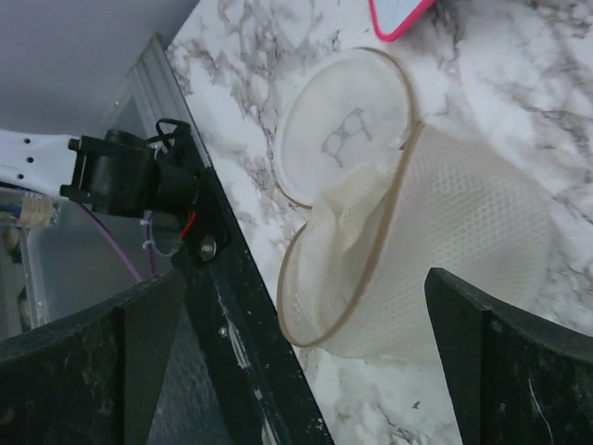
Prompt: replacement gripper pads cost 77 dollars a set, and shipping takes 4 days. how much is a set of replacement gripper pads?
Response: a set costs 77 dollars.

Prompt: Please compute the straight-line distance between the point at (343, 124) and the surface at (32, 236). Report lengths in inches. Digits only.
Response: 30.9

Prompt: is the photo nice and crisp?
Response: no, it's a bit soft and blurry overall.

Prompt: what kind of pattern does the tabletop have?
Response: grey and white marbling

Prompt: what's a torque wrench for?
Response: it's for tightening a bolt or nut to a specific torque.

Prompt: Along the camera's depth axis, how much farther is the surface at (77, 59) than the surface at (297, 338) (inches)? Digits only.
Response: 14.2

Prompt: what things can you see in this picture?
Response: pale mesh bag, robot parts, wires, pink-edged item, tabletop

